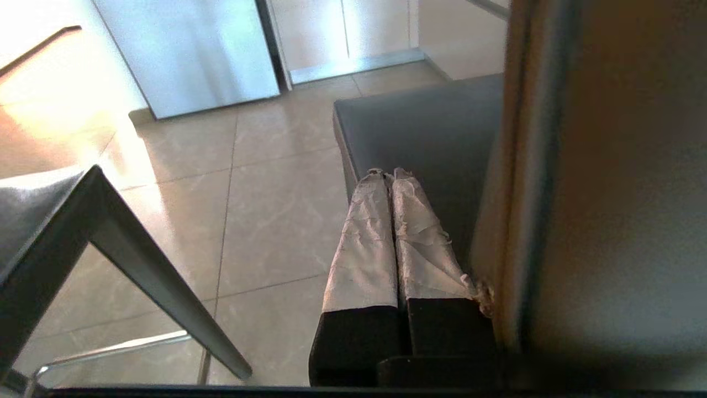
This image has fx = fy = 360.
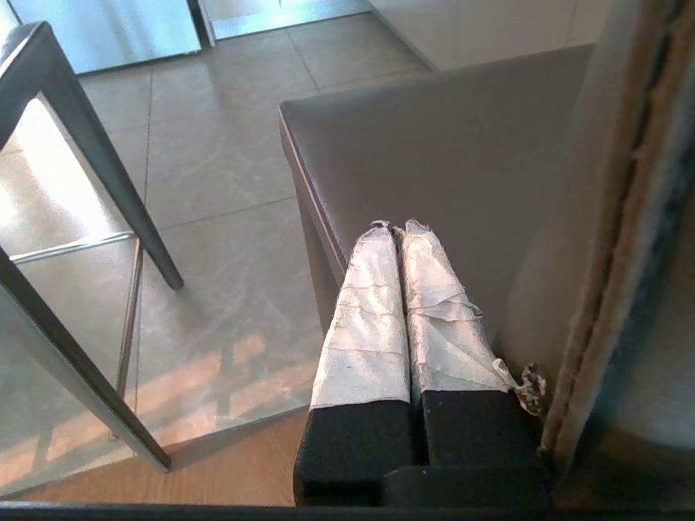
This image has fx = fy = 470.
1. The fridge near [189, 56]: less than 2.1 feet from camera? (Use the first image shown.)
no
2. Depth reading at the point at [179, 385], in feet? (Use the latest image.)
2.9 feet
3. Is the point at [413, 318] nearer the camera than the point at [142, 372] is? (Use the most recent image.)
yes
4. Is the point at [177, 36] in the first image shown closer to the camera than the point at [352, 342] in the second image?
no
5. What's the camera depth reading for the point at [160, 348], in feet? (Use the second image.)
3.1 feet
